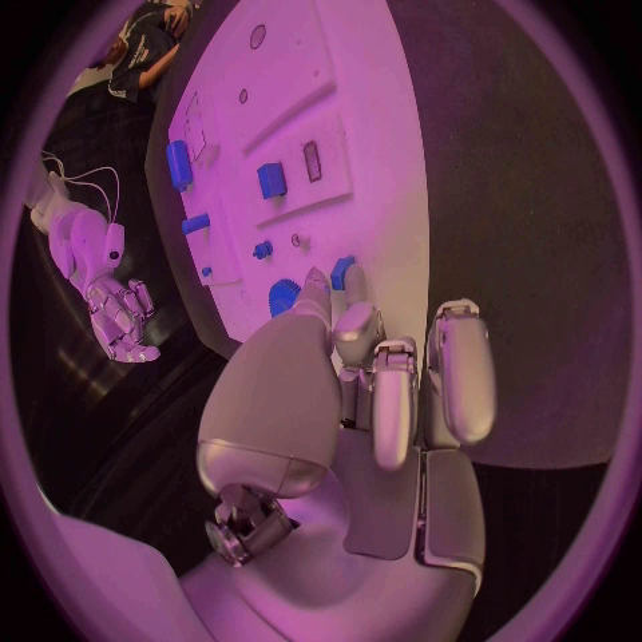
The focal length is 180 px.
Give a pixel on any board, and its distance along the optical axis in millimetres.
x=375, y=175, 107mm

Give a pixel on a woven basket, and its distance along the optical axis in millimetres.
not visible

